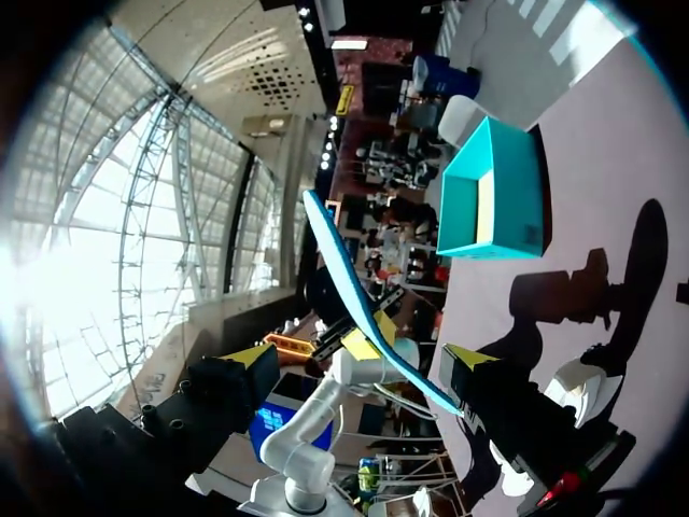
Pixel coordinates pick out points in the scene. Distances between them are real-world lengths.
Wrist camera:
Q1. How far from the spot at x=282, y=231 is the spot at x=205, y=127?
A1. Approximately 3.89 m.

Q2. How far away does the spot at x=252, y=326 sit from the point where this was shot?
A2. Approximately 5.77 m.

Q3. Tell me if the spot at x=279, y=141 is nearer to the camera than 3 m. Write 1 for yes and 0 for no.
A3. 0

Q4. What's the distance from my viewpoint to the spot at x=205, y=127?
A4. Approximately 3.71 m.

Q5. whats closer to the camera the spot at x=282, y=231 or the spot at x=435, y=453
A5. The spot at x=435, y=453.

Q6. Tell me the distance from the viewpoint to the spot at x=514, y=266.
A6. Approximately 0.47 m.

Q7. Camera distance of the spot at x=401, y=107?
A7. Approximately 4.56 m.

